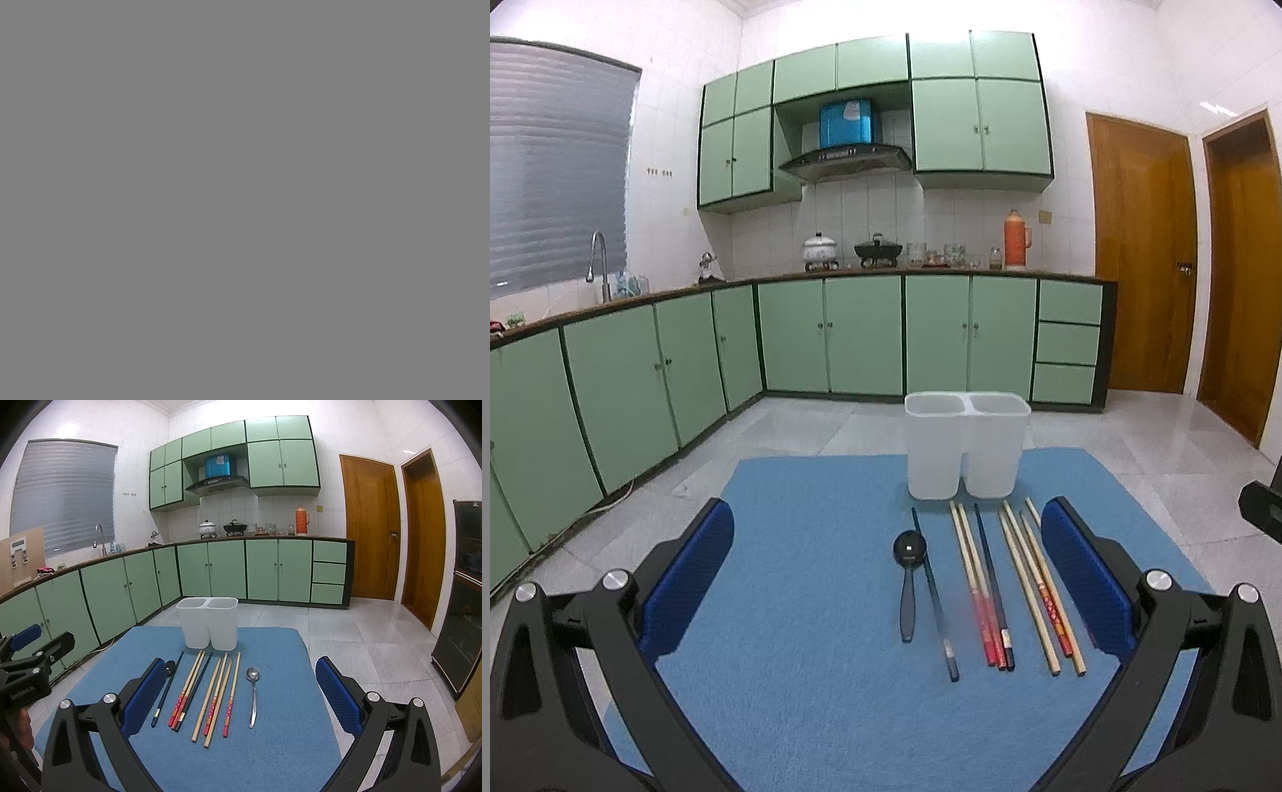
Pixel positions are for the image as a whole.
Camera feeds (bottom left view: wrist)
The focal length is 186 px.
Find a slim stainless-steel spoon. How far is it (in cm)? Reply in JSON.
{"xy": [253, 697], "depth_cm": 31.2}
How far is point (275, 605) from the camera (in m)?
2.095
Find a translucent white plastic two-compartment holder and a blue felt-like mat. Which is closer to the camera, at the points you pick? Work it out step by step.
Translucent white plastic two-compartment holder: at (208, 623), depth ~ 44.4 cm
Blue felt-like mat: at (271, 756), depth ~ 19.6 cm
Compare the depths: 19.6 < 44.4
Closer: blue felt-like mat
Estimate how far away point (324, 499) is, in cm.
193.6
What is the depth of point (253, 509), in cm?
226.6
